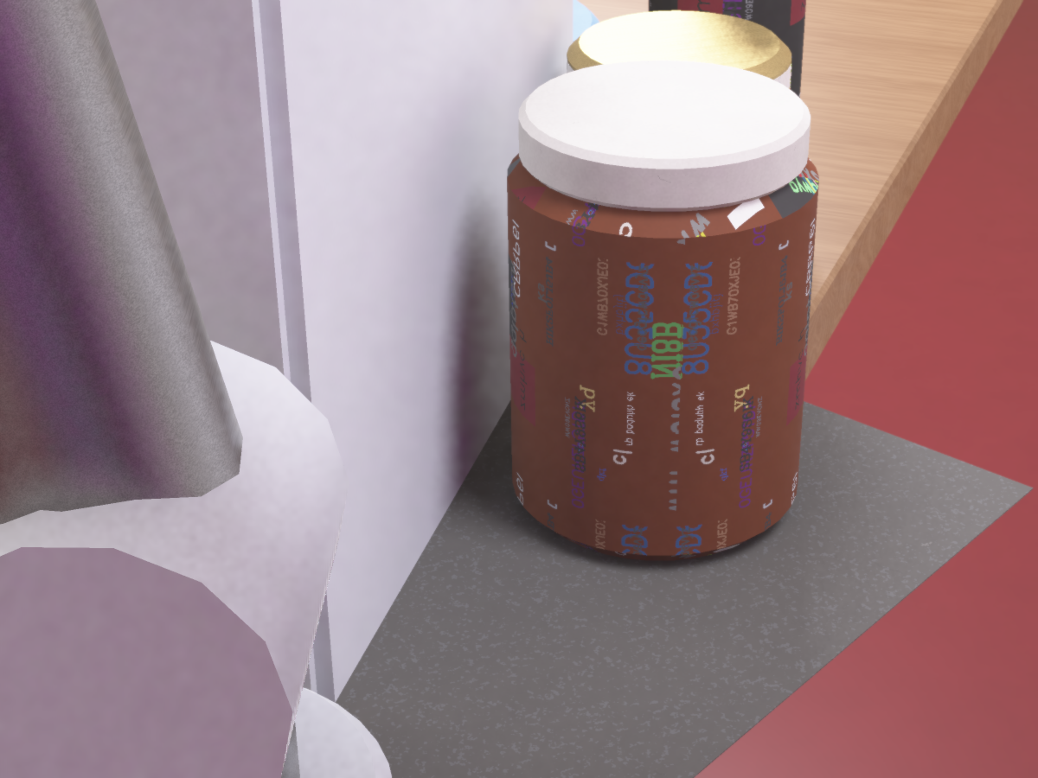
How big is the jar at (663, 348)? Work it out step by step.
Physical size ≈ 14.5 cm
Opposite edges: (663, 60), (663, 560)
Apparent size = 560 − 60 = 500 px
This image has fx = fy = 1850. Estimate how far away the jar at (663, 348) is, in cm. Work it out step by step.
Depth = focal length × physical size / apparent size = 1850 × 14.5 / 500 = 53.6 cm
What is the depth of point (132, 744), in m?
0.35
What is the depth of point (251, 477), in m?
0.36
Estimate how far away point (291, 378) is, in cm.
44.0
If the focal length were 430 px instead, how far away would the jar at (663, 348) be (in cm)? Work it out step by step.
Depth = focal length × physical size / apparent size = 430 × 14.5 / 500 = 12.5 cm
